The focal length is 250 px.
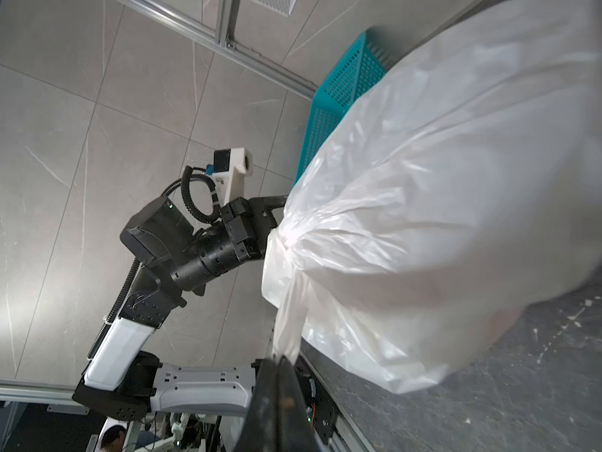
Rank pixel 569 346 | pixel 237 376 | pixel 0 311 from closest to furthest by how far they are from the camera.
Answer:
pixel 569 346 → pixel 237 376 → pixel 0 311

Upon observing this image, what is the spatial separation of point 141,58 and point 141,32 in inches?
2.56

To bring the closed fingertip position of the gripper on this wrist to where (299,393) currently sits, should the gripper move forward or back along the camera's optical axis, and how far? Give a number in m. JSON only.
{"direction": "back", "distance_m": 0.020}

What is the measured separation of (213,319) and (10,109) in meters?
0.737

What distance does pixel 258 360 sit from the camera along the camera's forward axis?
0.568 metres

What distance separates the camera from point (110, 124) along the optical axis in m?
0.648

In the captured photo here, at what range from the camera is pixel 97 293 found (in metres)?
0.659

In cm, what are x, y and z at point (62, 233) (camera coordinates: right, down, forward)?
(-63.4, 1.8, 61.9)

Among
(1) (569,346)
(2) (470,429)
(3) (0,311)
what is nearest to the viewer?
(1) (569,346)

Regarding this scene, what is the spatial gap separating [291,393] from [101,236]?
2.627 feet

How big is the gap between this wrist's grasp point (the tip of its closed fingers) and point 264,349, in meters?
0.872

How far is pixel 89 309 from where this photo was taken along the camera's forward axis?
654mm

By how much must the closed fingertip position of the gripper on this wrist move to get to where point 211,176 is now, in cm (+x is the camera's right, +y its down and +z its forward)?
(-11.1, -11.2, 22.8)

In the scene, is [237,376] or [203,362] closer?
[237,376]

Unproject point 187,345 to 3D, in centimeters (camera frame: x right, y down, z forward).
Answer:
(-36.5, 35.7, 77.9)

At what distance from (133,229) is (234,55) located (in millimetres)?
693

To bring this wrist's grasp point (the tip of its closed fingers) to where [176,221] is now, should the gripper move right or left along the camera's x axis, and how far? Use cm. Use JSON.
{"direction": "left", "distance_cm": 14.2}

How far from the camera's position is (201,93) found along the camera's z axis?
73.9cm

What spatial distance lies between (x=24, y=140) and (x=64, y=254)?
0.920ft

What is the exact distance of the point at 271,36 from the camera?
70.1 cm

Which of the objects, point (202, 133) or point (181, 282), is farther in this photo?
point (202, 133)

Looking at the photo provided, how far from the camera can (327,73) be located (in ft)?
2.571

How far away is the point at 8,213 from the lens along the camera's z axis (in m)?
0.573

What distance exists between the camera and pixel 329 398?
51.4 cm

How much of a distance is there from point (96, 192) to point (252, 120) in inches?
19.22

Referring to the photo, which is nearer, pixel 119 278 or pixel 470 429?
pixel 470 429

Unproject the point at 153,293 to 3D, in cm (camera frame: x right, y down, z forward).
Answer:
(-18.7, 7.9, 30.4)
